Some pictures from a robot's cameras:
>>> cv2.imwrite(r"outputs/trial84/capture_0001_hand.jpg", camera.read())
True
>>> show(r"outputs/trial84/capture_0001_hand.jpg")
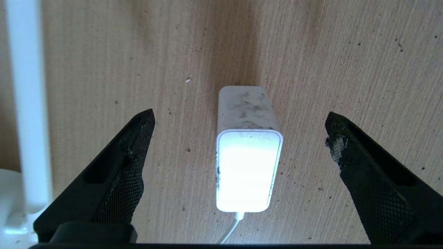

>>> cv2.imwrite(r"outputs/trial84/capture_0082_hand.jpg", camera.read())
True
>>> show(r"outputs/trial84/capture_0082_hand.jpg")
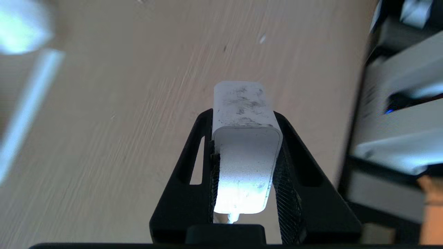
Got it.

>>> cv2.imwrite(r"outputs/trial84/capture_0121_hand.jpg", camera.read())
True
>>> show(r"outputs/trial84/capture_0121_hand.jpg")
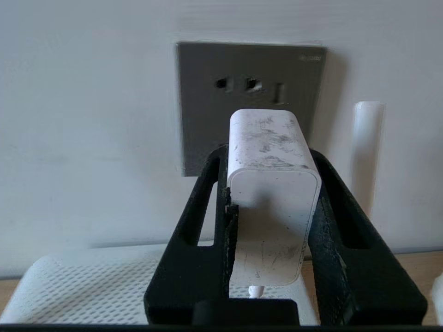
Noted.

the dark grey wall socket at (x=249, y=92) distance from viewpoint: 18.7 centimeters
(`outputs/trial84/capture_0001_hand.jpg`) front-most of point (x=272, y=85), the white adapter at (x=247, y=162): The white adapter at (x=247, y=162)
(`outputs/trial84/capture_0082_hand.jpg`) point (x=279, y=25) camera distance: 25.9 centimeters
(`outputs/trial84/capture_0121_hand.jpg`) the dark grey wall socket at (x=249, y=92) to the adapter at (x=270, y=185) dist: 10.6 centimeters
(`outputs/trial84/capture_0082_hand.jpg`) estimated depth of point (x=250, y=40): 26.0 centimeters
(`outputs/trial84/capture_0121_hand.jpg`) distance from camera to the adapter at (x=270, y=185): 9.4 centimeters
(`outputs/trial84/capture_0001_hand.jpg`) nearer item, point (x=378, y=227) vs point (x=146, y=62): Point (x=378, y=227)
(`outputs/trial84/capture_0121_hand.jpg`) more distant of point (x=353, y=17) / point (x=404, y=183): Point (x=404, y=183)
